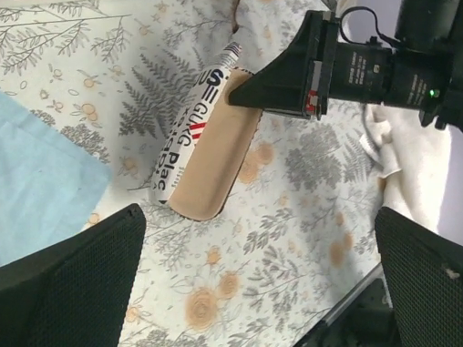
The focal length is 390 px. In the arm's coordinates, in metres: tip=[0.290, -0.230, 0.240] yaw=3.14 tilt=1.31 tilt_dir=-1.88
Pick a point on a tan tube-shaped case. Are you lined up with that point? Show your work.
Tan tube-shaped case: pixel (199, 196)
Where the gripper would land if lowered vertically: (35, 247)
Offset right in the image ≈ 0.110 m
Offset up in the image ≈ 0.050 m
Image right, in the arm's axes = (cos(yaw), sin(yaw)) = (cos(3.14), sin(3.14)) = (-1.000, 0.002)
Image up, in the arm's axes = (-sin(yaw), cos(yaw)) = (-0.002, -1.000)
Move = offset right · image right + offset up · image up = 0.110 · (-1.000, 0.002) + 0.050 · (-0.002, -1.000) = (-0.110, -0.050) m
Goal = tip + move = (0.290, -0.230) + (-0.110, -0.050) = (0.180, -0.280) m
Length of the move = √((-0.110)² + (-0.050)²) = 0.121 m
Lined up (within 0.02 m)? 0.121 ≥ 0.02, so no
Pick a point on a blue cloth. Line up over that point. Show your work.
Blue cloth: pixel (38, 179)
Where the gripper would land if lowered vertically: (35, 247)
Offset right in the image ≈ -0.007 m
Offset up in the image ≈ 0.051 m
Image right, in the arm's axes = (cos(yaw), sin(yaw)) = (cos(3.14), sin(3.14)) = (-1.000, 0.002)
Image up, in the arm's axes = (-sin(yaw), cos(yaw)) = (-0.002, -1.000)
Move = offset right · image right + offset up · image up = -0.007 · (-1.000, 0.002) + 0.051 · (-0.002, -1.000) = (0.007, -0.051) m
Goal = tip + move = (0.290, -0.230) + (0.007, -0.051) = (0.297, -0.281) m
Length of the move = √(0.007² + (-0.051)²) = 0.051 m
Lined up to begin with (within 0.02 m)? 0.051 ≥ 0.02, so no
